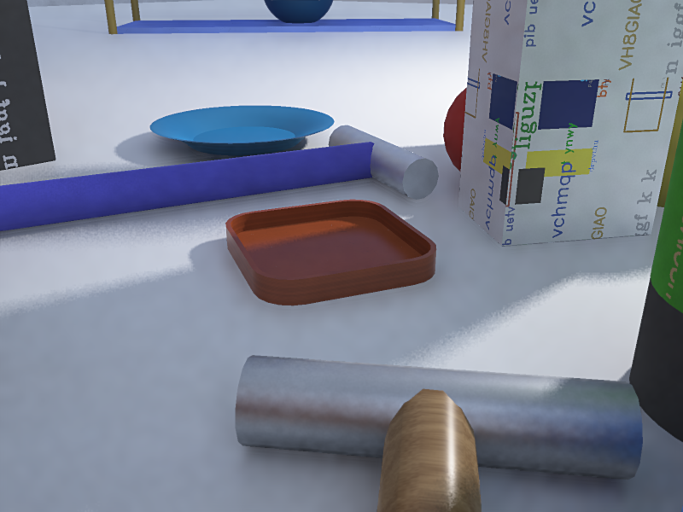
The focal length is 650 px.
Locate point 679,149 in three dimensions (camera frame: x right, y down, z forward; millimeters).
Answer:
(100, -32, 192)

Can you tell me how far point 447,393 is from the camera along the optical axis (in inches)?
7.04

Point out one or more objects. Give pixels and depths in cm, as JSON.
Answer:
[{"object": "plate", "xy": [242, 128], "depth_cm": 58.7}]

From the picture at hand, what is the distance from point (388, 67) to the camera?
100.2 cm

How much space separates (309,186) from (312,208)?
7.0cm

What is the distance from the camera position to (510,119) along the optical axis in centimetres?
31.7

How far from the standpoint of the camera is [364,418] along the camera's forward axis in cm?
17.8

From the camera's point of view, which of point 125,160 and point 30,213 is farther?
point 125,160

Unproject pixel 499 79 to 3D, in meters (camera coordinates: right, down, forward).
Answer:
(0.080, -0.089, 0.326)

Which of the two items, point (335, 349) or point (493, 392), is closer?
point (493, 392)

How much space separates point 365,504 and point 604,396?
7.1 centimetres

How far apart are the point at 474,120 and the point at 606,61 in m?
0.076

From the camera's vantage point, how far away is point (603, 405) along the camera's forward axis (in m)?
0.174

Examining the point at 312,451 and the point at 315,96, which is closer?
the point at 312,451

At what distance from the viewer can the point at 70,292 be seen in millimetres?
292

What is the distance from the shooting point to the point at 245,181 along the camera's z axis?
0.402m

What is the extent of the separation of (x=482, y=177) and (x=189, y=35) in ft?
4.496

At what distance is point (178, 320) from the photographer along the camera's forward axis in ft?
0.880
